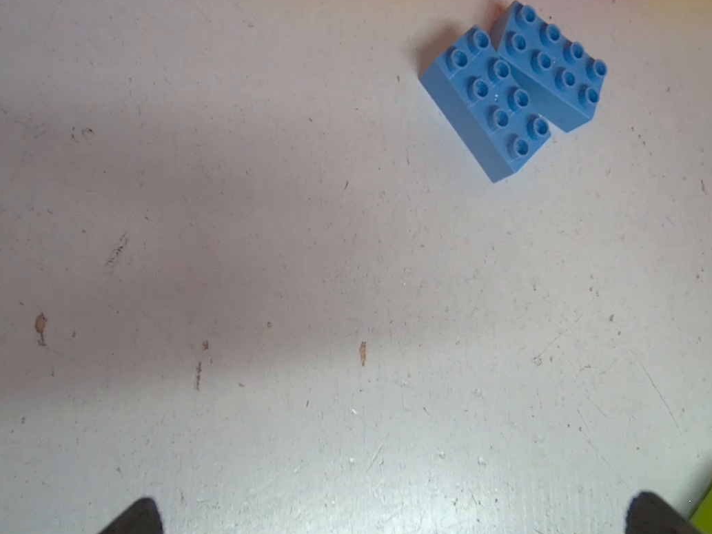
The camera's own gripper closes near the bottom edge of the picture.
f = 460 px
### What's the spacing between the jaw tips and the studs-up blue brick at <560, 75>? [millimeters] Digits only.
217

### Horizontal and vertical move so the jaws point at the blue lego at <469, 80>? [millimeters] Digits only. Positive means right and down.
(39, -62)

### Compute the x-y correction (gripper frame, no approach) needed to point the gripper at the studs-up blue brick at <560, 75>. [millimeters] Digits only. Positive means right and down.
(89, -62)

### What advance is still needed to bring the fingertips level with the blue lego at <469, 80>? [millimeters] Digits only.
171

